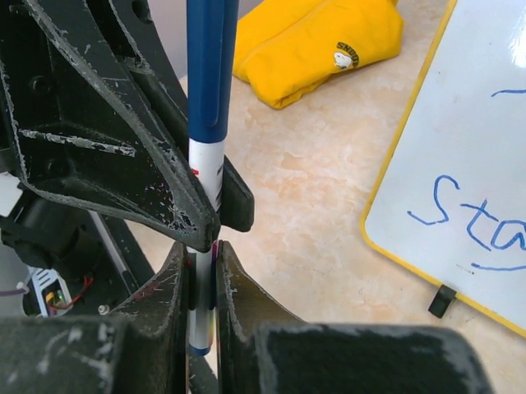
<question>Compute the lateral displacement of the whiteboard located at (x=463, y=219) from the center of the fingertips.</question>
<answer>Right 22.3 cm.</answer>
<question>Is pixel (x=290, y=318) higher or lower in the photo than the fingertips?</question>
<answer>Lower.</answer>
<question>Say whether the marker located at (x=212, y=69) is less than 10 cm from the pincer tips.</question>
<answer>Yes.</answer>
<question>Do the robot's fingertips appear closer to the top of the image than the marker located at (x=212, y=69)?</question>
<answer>No.</answer>
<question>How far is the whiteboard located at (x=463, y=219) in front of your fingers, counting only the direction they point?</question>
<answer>10.6 cm.</answer>
